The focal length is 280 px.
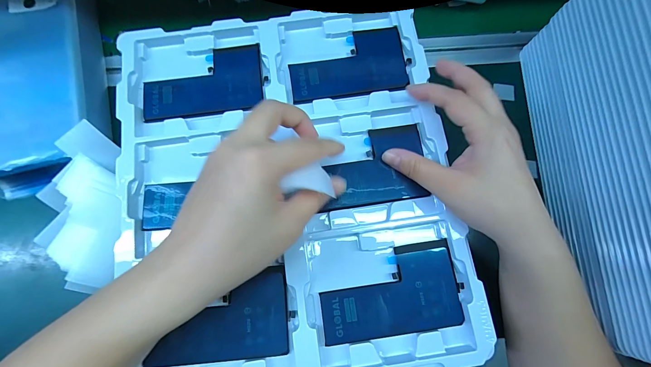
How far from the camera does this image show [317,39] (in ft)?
0.912

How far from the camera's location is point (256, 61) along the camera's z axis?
0.271 m

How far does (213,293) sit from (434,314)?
16.6cm

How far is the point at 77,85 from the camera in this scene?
296mm

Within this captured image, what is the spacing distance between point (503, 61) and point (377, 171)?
9.96 inches

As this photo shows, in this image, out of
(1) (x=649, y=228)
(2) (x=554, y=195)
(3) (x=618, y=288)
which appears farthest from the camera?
(2) (x=554, y=195)

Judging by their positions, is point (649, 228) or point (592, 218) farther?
point (592, 218)

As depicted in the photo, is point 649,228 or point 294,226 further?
point 649,228

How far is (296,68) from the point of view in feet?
0.877

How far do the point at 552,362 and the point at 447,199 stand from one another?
0.484 ft

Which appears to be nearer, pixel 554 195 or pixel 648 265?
pixel 648 265

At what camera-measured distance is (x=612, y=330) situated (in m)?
0.235

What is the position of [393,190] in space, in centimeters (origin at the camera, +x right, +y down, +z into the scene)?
(5.8, 0.6, 24.3)

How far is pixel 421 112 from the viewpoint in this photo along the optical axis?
25.3 cm

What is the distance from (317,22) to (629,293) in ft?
1.152

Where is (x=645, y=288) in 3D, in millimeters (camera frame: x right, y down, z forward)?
(242, 79, 214)

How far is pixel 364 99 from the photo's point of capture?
26.0 centimetres

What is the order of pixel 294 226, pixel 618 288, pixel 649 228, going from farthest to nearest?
pixel 618 288 → pixel 649 228 → pixel 294 226

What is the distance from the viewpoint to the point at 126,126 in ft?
0.806

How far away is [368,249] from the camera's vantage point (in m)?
0.234

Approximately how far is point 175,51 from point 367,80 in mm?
186

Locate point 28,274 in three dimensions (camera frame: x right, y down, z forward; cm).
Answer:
(-30.3, 9.3, 29.0)

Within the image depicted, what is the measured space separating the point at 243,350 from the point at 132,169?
0.571 feet
